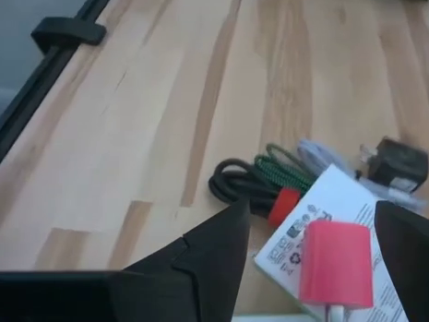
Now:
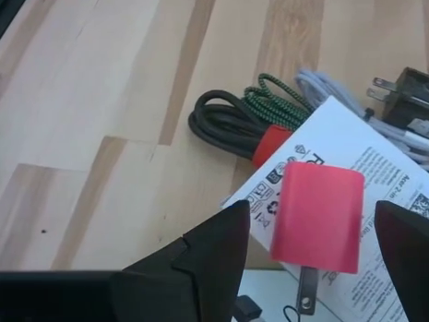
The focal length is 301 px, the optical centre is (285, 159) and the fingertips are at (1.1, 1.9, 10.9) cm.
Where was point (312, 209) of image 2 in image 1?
[334, 257]
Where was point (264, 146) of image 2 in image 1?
[279, 206]
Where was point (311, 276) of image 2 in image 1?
[334, 313]
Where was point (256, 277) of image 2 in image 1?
[274, 321]
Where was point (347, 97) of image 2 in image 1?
[340, 162]
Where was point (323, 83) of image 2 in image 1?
[319, 151]
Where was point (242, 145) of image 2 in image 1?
[258, 205]
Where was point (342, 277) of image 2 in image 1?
[356, 314]
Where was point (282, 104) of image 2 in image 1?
[288, 169]
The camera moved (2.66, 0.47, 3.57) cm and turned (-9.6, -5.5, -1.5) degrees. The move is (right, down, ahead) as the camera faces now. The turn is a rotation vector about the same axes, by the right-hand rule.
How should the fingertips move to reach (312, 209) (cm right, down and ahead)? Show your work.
In image 1: (334, 257)
Lens distortion: small
With the camera's turn undone = (334, 257) rotated by (9.6, 5.5, 1.5) degrees = (360, 207)
Disparity in x = 360 - 312 = 48 px
Pixels from centre = 360 - 285 = 75 px
Depth = (focal length · move right - pixels from centre · move ahead) / disparity = (301 · 2.66 - 75 · 3.57) / 48 = (800.66 - 267.75) / 48 = 532.91 / 48 = 11.1 cm
Right of the camera = (x - centre x) · depth / focal length = (312 - 285) · 11.1 / 301 = 1.0 cm
Down from the camera = (y - centre y) · depth / focal length = (209 - 159) · 11.1 / 301 = 1.8 cm
Offset = (right, down, depth) - fingertips = (1.0, 1.8, 11.1) - (1.1, 1.9, 10.9) = (-0.1, -0.1, 0.2) cm
Is that point where the fingertips would close? yes
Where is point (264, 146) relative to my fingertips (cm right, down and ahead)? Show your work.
In image 1: (279, 206)
Lens distortion: small
With the camera's turn undone = (279, 206) rotated by (9.6, 5.5, 1.5) degrees = (307, 155)
Disparity in x = 307 - 264 = 43 px
Pixels from centre = 307 - 285 = 22 px
Depth = (focal length · move right - pixels from centre · move ahead) / disparity = (301 · 2.66 - 22 · 3.57) / 43 = (800.66 - 78.54) / 43 = 722.12 / 43 = 16.8 cm
Right of the camera = (x - centre x) · depth / focal length = (264 - 285) · 16.8 / 301 = -1.2 cm
Down from the camera = (y - centre y) · depth / focal length = (146 - 159) · 16.8 / 301 = -0.7 cm
Offset = (right, down, depth) - fingertips = (-1.2, -0.7, 16.8) - (1.1, 1.9, 10.9) = (-2.3, -2.6, 5.9) cm
Is that point where the fingertips would close? no
